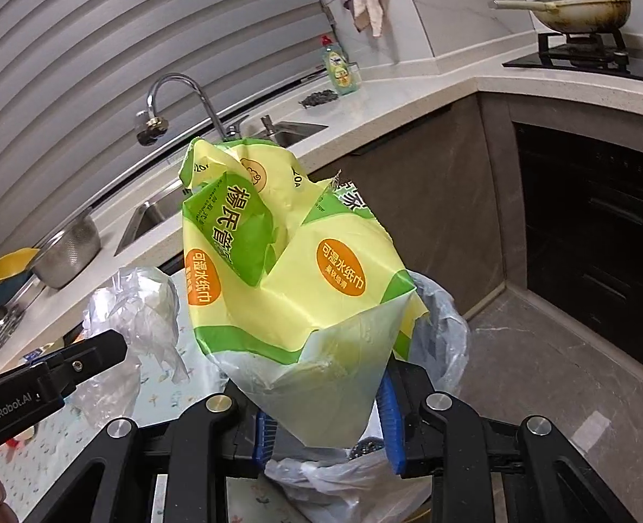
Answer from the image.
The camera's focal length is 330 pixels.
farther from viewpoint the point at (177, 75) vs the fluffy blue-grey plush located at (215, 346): fluffy blue-grey plush not visible
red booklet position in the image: not in view
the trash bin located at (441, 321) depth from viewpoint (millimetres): 297
